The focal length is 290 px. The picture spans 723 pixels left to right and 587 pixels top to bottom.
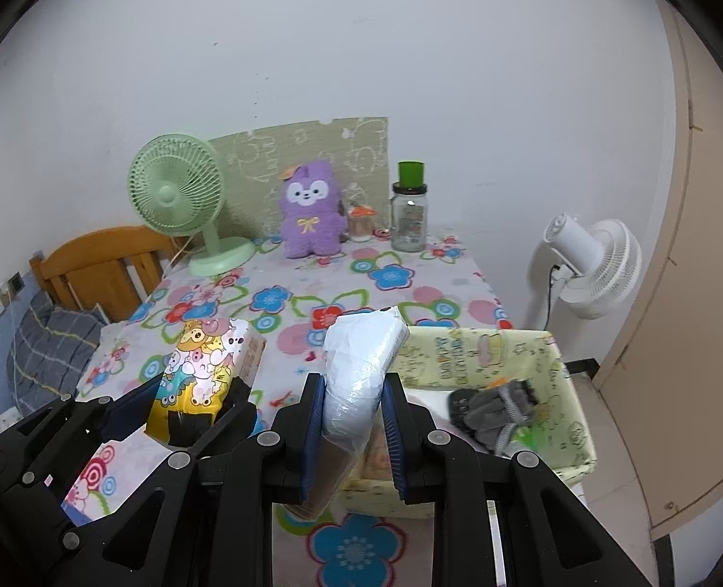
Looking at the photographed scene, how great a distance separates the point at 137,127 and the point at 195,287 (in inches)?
20.15

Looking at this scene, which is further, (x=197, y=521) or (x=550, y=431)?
(x=550, y=431)

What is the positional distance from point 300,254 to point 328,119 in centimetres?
31.9

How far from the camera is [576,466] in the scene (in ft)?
0.457

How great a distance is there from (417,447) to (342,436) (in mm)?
42

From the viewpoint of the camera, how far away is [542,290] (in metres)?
0.838

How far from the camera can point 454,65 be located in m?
0.497

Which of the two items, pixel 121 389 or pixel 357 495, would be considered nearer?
pixel 357 495

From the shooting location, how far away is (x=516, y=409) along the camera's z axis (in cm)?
19.3

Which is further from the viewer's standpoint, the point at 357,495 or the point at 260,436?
the point at 357,495

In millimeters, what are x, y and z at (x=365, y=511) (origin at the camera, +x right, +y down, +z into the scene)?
(5, 170, 183)

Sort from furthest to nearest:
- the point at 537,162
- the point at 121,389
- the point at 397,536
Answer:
1. the point at 537,162
2. the point at 121,389
3. the point at 397,536

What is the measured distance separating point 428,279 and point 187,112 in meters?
0.696

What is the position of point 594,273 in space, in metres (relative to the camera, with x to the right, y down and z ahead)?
(0.574, -0.057, 0.554)

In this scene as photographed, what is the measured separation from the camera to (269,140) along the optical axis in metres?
0.601

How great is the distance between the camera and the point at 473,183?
0.664m

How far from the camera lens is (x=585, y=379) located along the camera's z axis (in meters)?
1.096

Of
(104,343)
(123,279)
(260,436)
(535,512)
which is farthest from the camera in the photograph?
(123,279)

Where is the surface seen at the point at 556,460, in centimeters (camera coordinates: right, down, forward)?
(16.8, 13.9, 17.8)

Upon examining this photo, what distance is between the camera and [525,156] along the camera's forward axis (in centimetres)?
61.1

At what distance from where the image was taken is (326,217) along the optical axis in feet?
1.953

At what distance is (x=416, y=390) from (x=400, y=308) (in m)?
0.183

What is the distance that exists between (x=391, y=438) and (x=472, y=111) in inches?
28.35
